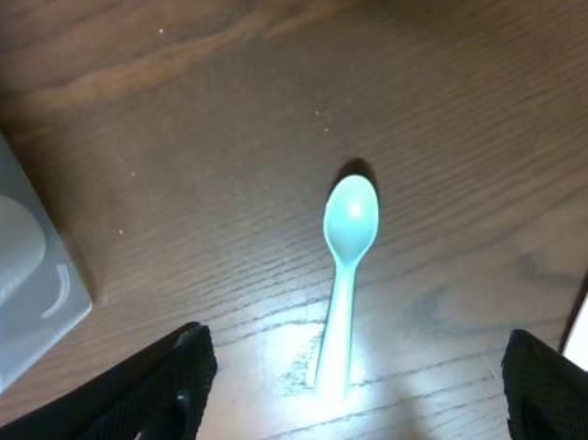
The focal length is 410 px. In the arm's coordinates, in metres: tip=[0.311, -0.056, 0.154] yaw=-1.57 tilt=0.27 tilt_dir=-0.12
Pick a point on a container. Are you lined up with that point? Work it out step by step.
Container: at (18, 293)
Where the gripper would land: (344, 226)
Offset right in the picture ≈ -0.171 m
Offset up in the picture ≈ -0.030 m
Picture right, in the arm's axes = (cos(yaw), sin(yaw)) = (cos(-1.57), sin(-1.57)) = (0.001, -1.000)
Picture up, in the arm's axes = (-sin(yaw), cos(yaw)) = (1.000, 0.001)
Move = offset right * picture right + offset up * picture up = -0.171 * (0.001, -1.000) + (-0.030) * (1.000, 0.001) = (-0.030, 0.171) m
New position = tip + move = (0.311, -0.056) + (-0.030, 0.171) = (0.281, 0.115) m
Length of the move = sqrt((-0.030)^2 + 0.171^2) = 0.174 m
Lined up (within 0.02 m)? 0.174 >= 0.02, so no
